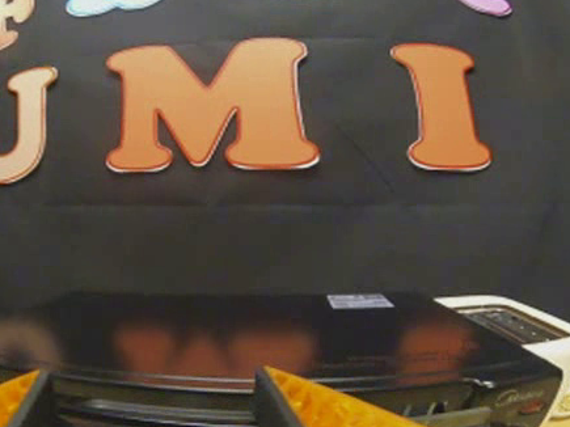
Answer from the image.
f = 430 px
(1) How far is pixel column 210, row 15 from where the picture was taken, in cm? Number only.
Solution: 83.4
(2) distance camera pixel column 228, row 256
Give it in cm. Number only.
Solution: 83.1
(3) Q: distance between pixel column 330, row 139 and pixel column 210, row 15, in cm? Number only.
Solution: 40.2
(4) Estimate the camera's range to pixel column 429, row 126. Give it in cm. Number only.
Solution: 83.4
